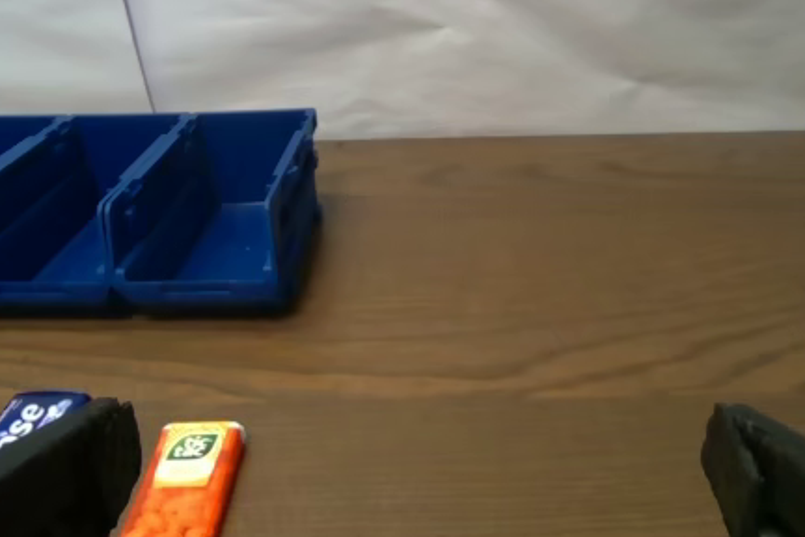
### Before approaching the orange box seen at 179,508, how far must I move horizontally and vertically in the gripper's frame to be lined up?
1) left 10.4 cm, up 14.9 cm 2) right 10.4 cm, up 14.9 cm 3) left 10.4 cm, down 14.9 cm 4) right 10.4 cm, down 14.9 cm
3) left 10.4 cm, down 14.9 cm

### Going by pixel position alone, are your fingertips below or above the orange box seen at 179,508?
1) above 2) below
1) above

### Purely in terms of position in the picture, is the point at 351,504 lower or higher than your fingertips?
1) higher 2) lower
2) lower

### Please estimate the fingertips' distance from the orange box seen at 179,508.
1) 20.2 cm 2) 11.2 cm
1) 20.2 cm

